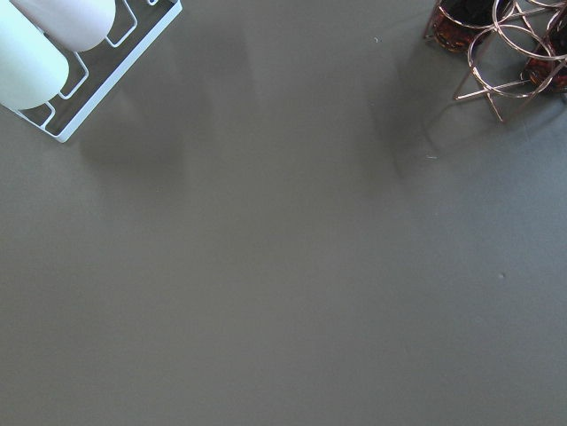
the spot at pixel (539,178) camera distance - 17.2 inches
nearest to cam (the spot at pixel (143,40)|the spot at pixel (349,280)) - the spot at pixel (349,280)
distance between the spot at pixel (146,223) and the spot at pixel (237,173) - 4.3 inches
